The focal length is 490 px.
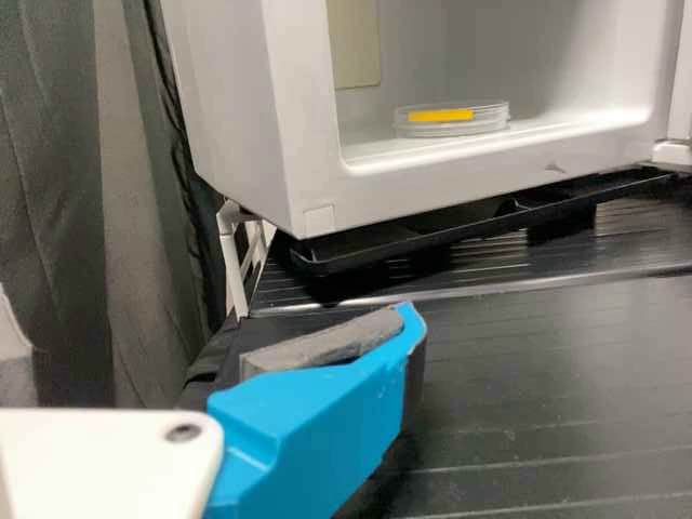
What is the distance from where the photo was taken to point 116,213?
70.9cm

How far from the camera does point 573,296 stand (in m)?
0.265

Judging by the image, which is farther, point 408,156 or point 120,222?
point 120,222

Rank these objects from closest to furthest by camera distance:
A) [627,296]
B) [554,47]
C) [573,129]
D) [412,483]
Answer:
[412,483]
[627,296]
[573,129]
[554,47]

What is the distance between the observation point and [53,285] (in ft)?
1.964

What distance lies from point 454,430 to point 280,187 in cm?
15.4

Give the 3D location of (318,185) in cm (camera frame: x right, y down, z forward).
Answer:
(-1.2, -3.8, 26.2)

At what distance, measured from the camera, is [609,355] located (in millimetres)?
211

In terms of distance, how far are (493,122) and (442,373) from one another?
23.1cm

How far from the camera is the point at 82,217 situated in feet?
2.124

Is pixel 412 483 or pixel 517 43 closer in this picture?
pixel 412 483

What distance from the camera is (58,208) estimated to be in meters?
0.611

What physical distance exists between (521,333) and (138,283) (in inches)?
25.65

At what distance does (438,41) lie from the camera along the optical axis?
1.905 feet

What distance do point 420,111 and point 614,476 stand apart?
283 mm

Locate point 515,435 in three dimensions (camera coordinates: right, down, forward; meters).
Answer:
(0.061, 0.063, 0.171)

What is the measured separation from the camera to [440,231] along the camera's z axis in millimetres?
306

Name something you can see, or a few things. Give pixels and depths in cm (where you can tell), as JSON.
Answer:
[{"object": "clear petri dish", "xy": [452, 118]}, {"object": "open white incubator", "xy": [250, 130], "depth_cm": 28.8}, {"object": "black slatted bench", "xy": [562, 357], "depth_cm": 21.3}]
